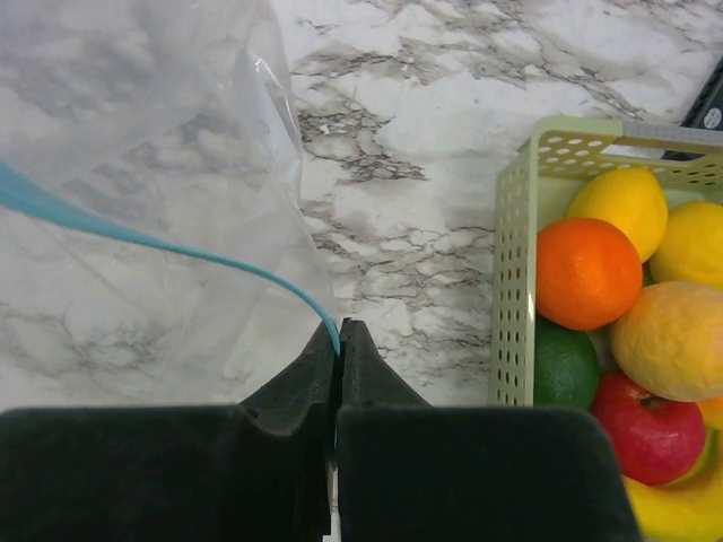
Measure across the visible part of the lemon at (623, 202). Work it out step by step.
True size: about 6.2 cm
Endpoints: (590, 182), (664, 227)
Size in pixels = sqrt((664 - 590)^2 + (227 - 182)^2) = 87 px
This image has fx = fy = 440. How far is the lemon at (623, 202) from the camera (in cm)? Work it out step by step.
Distance = focal length * true size / size in pixels = 440 * 6.2 / 87 = 31.4 cm
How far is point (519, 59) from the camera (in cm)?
38.1
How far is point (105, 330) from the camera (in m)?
0.330
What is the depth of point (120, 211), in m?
0.337
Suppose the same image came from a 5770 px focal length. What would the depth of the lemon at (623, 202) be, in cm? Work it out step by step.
Distance = focal length * true size / size in pixels = 5770 * 6.2 / 87 = 411.2 cm
